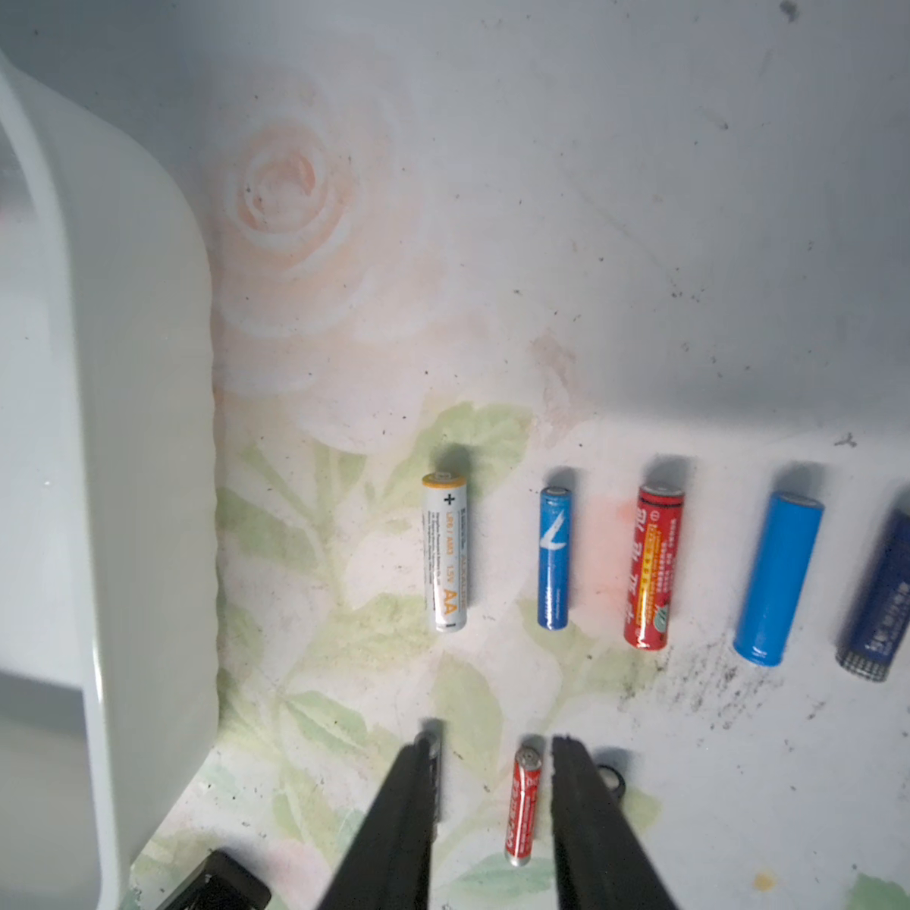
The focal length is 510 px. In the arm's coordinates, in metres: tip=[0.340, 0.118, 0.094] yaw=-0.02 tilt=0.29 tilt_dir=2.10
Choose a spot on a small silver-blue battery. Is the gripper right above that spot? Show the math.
Small silver-blue battery: at (555, 509)
Going straight down, the gripper lands at: (516, 571)
Offset right in the image ≈ 0.013 m
Offset up in the image ≈ 0.024 m
Image right, in the arm's axes = (cos(yaw), sin(yaw)) = (cos(-0.02), sin(-0.02)) = (1.000, -0.020)
Image up, in the arm's axes = (-sin(yaw), cos(yaw)) = (0.020, 1.000)
Move = offset right × image right + offset up × image up = 0.013 × (1.000, -0.020) + 0.024 × (0.020, 1.000) = (0.013, 0.024) m
Goal = tip + move = (0.340, 0.118) + (0.013, 0.024) = (0.353, 0.142) m
Length of the move = √(0.013² + 0.024²) = 0.027 m
Lined up (within 0.02 m)? 0.027 ≥ 0.02, so no
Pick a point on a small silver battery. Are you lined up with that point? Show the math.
Small silver battery: at (444, 487)
Going straight down, the gripper lands at: (516, 571)
Offset right in the image ≈ -0.022 m
Offset up in the image ≈ 0.030 m
Image right, in the arm's axes = (cos(yaw), sin(yaw)) = (cos(-0.02), sin(-0.02)) = (1.000, -0.020)
Image up, in the arm's axes = (-sin(yaw), cos(yaw)) = (0.020, 1.000)
Move = offset right × image right + offset up × image up = -0.022 × (1.000, -0.020) + 0.030 × (0.020, 1.000) = (-0.021, 0.030) m
Goal = tip + move = (0.340, 0.118) + (-0.021, 0.030) = (0.319, 0.148) m
Length of the move = √((-0.021)² + 0.030²) = 0.037 m
Lined up (within 0.02 m)? 0.037 ≥ 0.02, so no
